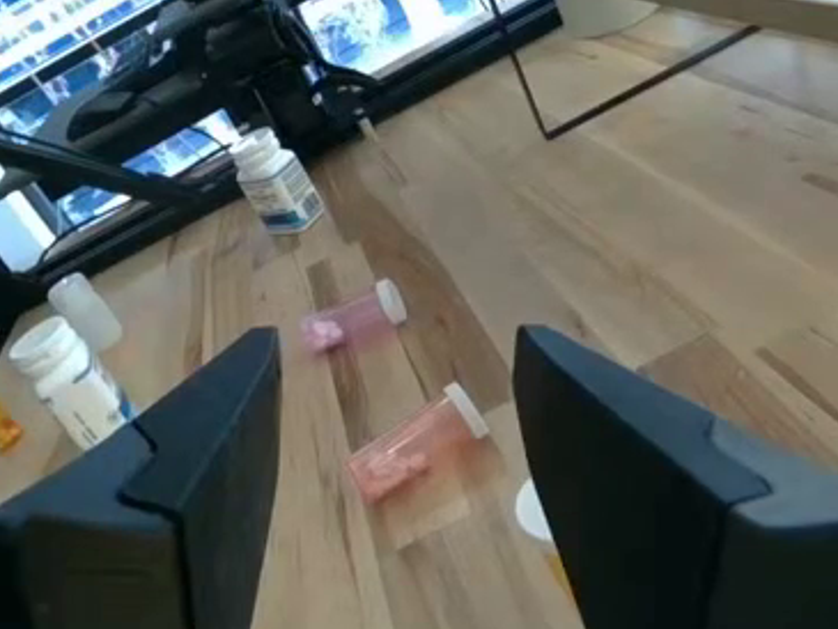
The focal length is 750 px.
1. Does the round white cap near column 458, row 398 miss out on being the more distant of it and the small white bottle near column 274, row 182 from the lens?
Yes.
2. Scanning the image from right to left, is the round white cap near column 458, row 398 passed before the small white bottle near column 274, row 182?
Yes.
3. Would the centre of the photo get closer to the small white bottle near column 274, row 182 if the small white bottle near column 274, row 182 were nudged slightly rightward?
Yes.
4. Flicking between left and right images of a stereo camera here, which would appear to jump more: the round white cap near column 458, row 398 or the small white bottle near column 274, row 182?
The round white cap.
